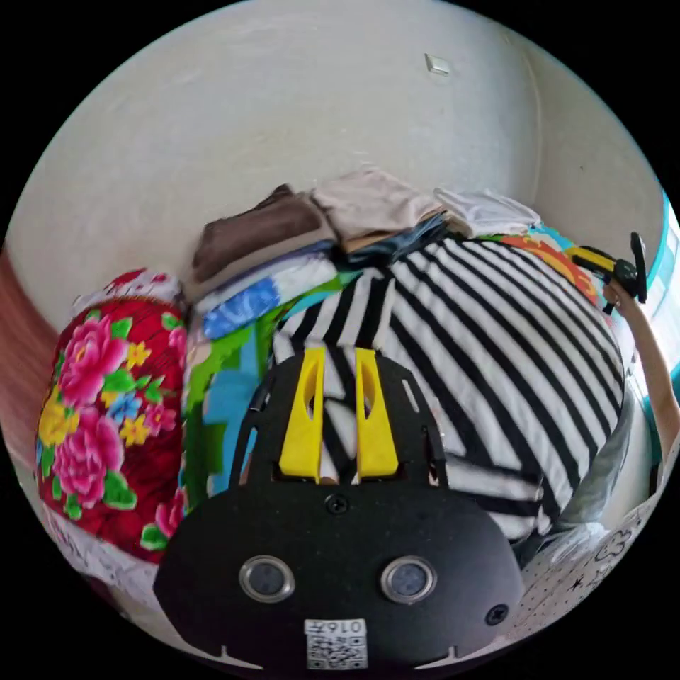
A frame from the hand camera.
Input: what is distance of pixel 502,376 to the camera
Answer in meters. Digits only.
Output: 0.285
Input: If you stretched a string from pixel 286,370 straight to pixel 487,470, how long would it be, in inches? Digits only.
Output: 13.1
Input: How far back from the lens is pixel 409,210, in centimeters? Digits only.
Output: 45.0
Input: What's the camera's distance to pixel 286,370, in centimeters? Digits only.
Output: 9.9
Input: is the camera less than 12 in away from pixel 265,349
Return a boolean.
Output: False
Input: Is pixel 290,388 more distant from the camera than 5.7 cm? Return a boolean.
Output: True
